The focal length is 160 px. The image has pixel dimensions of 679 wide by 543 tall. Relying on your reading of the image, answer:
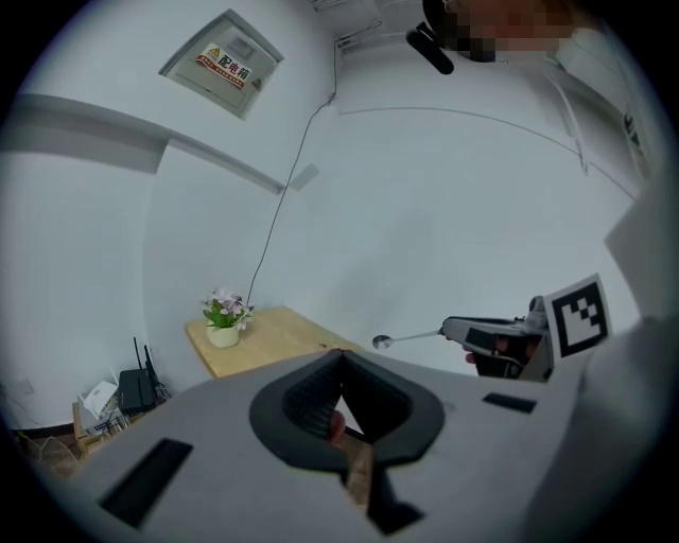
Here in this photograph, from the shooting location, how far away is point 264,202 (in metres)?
0.87

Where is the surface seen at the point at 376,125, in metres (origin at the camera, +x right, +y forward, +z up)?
(0.217, 0.768, 0.885)

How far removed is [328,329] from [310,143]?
116.1 cm

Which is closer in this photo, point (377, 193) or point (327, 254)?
point (377, 193)

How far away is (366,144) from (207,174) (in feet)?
2.81

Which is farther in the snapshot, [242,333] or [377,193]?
[377,193]

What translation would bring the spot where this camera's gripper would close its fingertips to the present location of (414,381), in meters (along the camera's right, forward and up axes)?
(0.028, -0.046, 0.000)

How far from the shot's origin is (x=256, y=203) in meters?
0.82

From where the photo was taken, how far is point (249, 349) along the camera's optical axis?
1.698ft

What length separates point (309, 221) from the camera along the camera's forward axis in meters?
0.96

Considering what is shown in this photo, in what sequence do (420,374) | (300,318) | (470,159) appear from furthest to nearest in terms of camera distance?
(300,318)
(470,159)
(420,374)

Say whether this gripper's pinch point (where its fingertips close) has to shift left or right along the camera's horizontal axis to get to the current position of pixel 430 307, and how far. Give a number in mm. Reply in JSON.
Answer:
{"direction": "right", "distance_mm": 402}

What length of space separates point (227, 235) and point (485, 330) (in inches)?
38.98

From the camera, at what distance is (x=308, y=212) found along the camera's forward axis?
963 mm

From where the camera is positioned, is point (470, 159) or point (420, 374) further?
point (470, 159)

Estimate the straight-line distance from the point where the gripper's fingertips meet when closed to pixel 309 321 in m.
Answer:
0.88

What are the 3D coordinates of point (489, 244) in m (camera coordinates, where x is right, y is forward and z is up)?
(0.654, 0.549, 0.114)

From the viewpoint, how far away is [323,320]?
0.91 metres

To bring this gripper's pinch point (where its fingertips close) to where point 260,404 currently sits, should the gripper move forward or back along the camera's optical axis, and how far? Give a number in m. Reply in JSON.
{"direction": "back", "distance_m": 0.064}

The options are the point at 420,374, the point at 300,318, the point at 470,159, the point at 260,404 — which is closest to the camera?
the point at 260,404

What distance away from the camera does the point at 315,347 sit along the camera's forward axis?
68.7 centimetres

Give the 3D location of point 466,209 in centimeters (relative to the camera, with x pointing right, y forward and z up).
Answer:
(57.0, 59.2, 27.7)

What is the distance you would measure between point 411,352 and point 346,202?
0.85 m

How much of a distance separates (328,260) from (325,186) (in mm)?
462

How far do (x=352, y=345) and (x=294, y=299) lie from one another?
0.47 metres

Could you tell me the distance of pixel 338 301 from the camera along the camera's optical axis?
86.9 cm

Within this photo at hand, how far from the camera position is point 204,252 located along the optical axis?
0.64 metres
